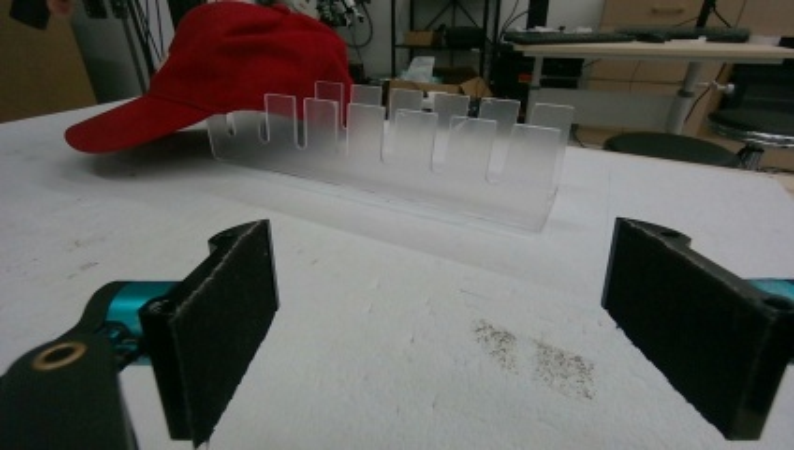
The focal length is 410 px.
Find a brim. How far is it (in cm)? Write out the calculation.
Pixel: (147, 117)
Opposite edges: (73, 147), (181, 105)
Size in the image = √((181 - 73)² + (147 - 105)²) = 116 px
Real size ≈ 9.3 cm
Depth = focal length · real size / size in the image = 410 · 9.3 / 116 = 32.9 cm
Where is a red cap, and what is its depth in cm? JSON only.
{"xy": [249, 51], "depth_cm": 32.9}
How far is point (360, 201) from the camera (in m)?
0.296
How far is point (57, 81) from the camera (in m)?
1.538
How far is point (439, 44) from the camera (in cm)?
297.3
